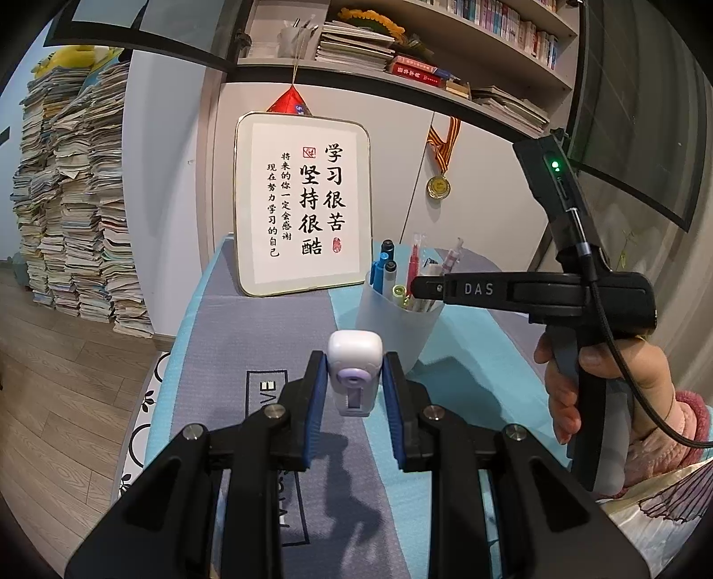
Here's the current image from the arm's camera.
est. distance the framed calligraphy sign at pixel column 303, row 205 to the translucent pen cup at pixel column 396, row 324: 21 centimetres
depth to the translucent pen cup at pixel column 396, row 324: 22 centimetres
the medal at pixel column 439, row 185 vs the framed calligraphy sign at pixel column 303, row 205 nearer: The framed calligraphy sign
